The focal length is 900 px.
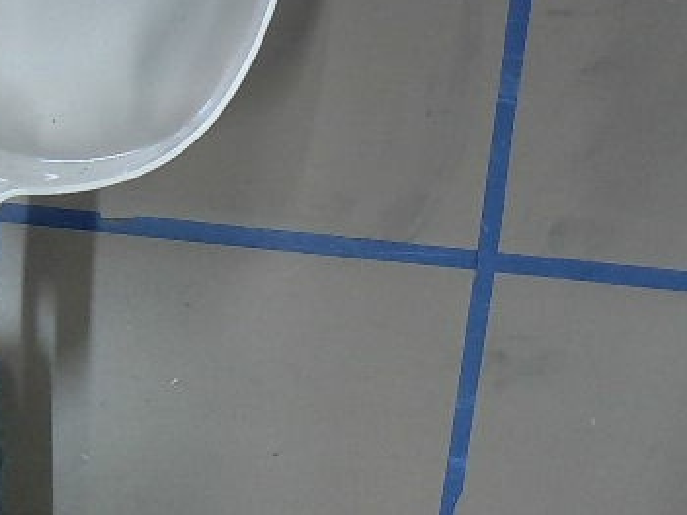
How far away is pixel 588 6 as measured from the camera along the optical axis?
1.433 feet

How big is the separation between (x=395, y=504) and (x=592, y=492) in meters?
0.101

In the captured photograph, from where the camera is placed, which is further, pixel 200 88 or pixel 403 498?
pixel 403 498

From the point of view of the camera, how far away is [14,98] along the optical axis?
428 mm

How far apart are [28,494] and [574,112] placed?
13.12 inches

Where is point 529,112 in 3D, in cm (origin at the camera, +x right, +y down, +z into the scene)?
(8.9, -6.9, 44.1)

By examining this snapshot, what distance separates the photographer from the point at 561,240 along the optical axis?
449mm

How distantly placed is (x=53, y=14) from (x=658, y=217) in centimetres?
30.6

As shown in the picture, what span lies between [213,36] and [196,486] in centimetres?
22.4

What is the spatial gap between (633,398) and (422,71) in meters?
0.195

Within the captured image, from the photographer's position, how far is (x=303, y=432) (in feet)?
1.489

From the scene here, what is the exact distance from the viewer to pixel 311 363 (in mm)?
450

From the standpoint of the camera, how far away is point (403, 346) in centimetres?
45.1

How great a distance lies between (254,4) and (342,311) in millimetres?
152

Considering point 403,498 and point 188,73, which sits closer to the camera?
point 188,73

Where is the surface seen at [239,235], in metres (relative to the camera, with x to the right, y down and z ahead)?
(-0.051, -0.011, 0.441)

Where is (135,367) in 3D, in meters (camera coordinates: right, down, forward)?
(-0.104, 0.055, 0.446)

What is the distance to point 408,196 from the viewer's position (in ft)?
1.454

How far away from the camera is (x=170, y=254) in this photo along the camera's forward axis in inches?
17.35

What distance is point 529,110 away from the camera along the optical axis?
441 mm
